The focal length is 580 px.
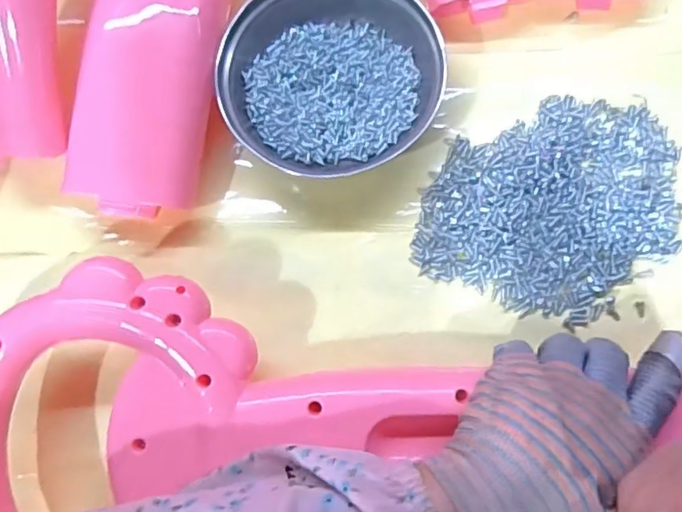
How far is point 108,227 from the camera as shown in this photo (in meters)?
0.385

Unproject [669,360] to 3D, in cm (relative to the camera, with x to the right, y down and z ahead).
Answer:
(16.9, 5.4, 28.8)

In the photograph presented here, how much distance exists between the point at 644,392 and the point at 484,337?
9.8 centimetres

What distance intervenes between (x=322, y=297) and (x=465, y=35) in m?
0.206

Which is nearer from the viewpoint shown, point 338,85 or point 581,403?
point 581,403

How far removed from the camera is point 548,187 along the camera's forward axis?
36.4 centimetres

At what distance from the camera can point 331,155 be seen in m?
0.378

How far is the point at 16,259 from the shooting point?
0.395m

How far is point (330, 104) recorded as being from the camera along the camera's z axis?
15.24 inches

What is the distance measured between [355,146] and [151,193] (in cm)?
12.9

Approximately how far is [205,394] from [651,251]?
10.96 inches

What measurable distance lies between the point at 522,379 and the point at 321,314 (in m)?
0.133

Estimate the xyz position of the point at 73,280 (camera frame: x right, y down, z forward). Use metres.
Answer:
(-0.144, 0.013, 0.329)

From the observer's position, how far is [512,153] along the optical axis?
1.226 feet

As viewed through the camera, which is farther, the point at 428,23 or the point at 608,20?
the point at 608,20

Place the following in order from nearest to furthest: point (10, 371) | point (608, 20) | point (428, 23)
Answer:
point (10, 371), point (428, 23), point (608, 20)

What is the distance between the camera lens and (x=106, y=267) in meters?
0.333

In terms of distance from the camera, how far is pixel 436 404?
30.3 cm

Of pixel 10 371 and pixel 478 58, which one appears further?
pixel 478 58

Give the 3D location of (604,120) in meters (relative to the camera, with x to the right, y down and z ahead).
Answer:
(0.175, -0.090, 0.376)

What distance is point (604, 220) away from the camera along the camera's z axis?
1.165 feet

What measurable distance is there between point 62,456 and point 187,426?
0.116 metres

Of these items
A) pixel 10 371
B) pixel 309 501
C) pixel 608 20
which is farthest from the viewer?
pixel 608 20
